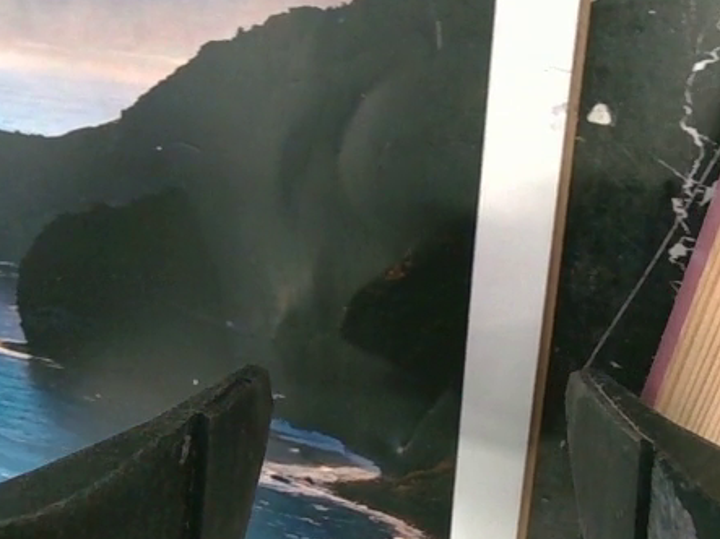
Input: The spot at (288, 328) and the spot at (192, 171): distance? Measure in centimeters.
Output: 4.3 centimeters
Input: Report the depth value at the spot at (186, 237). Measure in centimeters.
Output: 17.8 centimeters
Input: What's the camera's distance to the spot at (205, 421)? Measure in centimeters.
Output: 11.4 centimeters
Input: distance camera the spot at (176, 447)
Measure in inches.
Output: 4.0 inches
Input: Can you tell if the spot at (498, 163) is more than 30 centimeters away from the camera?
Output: no
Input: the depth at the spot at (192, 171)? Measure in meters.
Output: 0.172 meters
